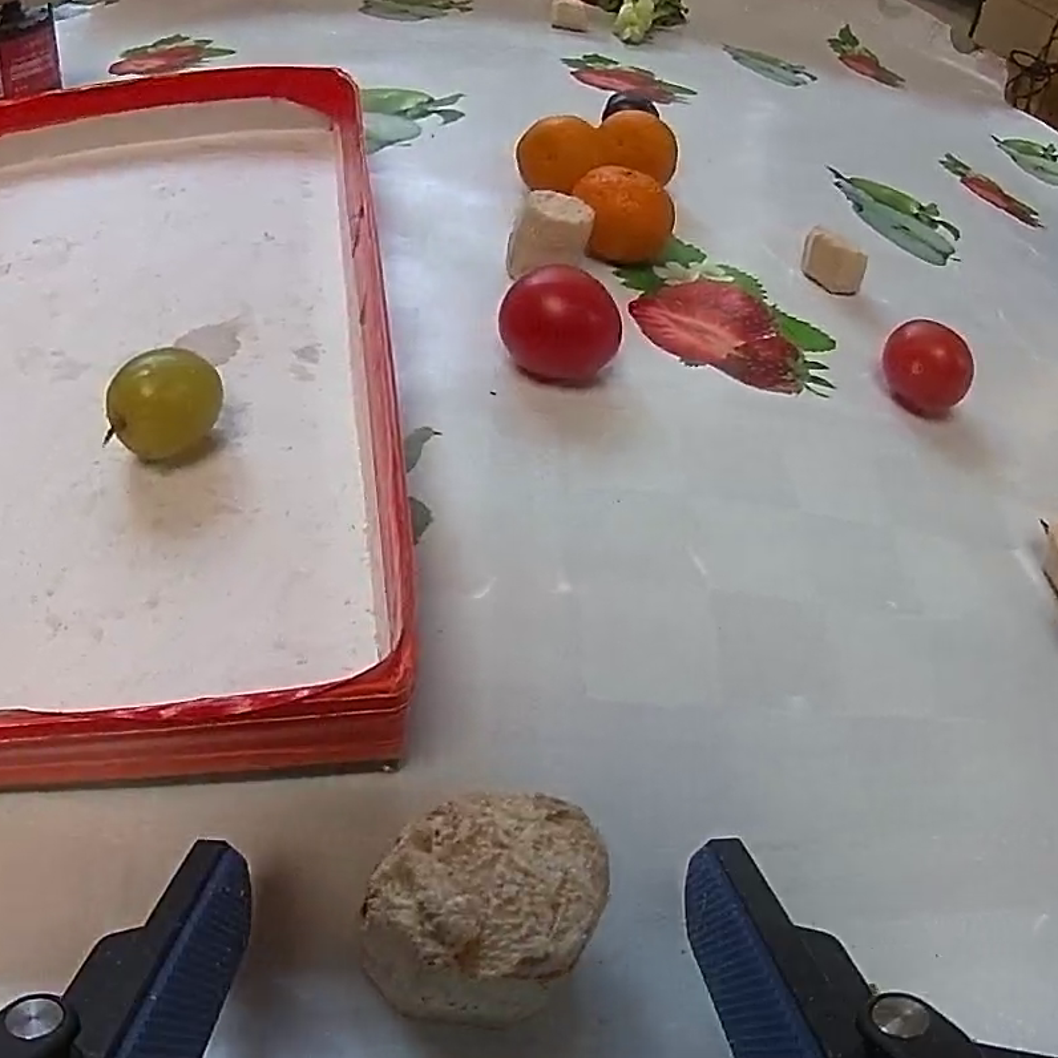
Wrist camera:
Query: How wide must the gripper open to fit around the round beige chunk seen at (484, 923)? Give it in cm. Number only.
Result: 4
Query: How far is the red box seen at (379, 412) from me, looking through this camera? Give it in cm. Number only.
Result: 17
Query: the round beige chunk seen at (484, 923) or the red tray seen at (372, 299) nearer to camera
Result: round beige chunk
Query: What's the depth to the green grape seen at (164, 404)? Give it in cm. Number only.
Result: 17
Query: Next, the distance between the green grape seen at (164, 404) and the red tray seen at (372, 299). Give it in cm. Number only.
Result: 6
